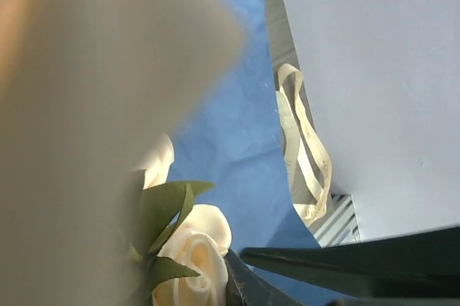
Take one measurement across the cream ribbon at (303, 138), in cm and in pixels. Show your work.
True span: about 24.9 cm
Edge pixels: (292, 66), (317, 219)
Span in the image = sqrt((317 - 292)^2 + (219 - 66)^2) = 155 px
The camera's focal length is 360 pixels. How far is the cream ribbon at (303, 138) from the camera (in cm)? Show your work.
Depth = focal length * true span / span in the image = 360 * 24.9 / 155 = 57.8 cm
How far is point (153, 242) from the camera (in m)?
0.111
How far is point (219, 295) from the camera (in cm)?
8.9
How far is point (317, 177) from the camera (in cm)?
59.8
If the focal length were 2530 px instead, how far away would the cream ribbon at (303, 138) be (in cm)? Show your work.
Depth = focal length * true span / span in the image = 2530 * 24.9 / 155 = 406.4 cm
